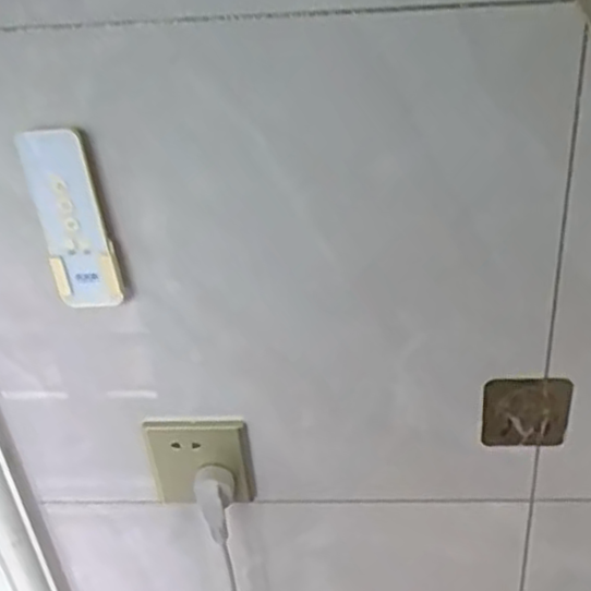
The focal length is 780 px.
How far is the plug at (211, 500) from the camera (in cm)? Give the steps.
Edge pixels: (218, 465), (218, 544)
Physical size parallel to the image plane ≈ 7.0 cm
Size in the image = 544 − 465 = 79 px
Distance = focal length × physical size ÷ size in the image = 780 × 7.0 ÷ 79 = 69.1 cm
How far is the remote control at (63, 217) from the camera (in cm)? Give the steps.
Edge pixels: (46, 128), (97, 306)
Physical size parallel to the image plane ≈ 13.0 cm
Size in the image = √((97 − 46)² + (306 − 128)²) = 185 px
Distance = focal length × physical size ÷ size in the image = 780 × 13.0 ÷ 185 = 54.8 cm
